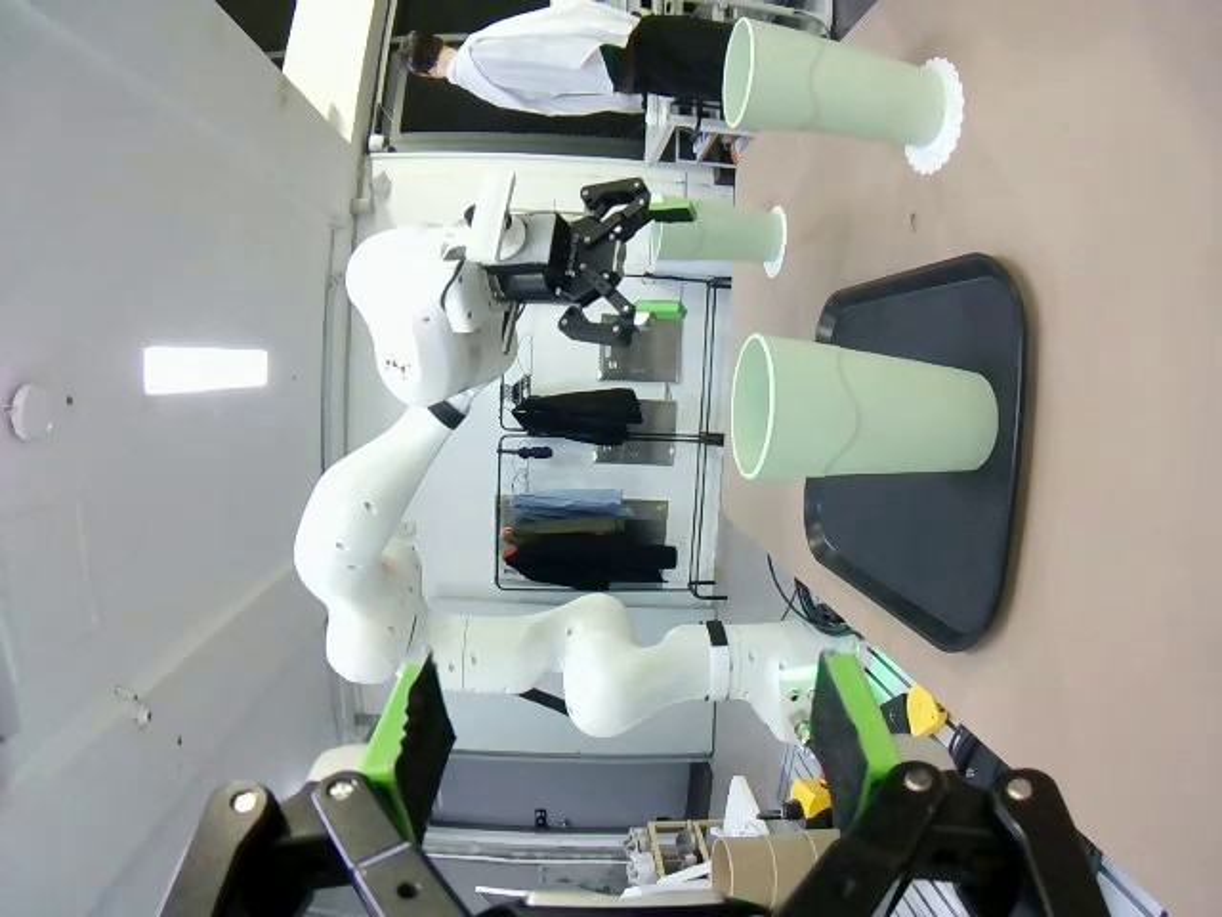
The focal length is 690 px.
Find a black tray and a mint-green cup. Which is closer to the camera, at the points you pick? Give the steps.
Black tray: pixel (919, 543), depth ≈ 48.7 cm
Mint-green cup: pixel (816, 409), depth ≈ 36.9 cm
Depths: 36.9 < 48.7
Answer: mint-green cup
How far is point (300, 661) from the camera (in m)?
3.65
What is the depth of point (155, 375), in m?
2.17
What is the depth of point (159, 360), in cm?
217.8
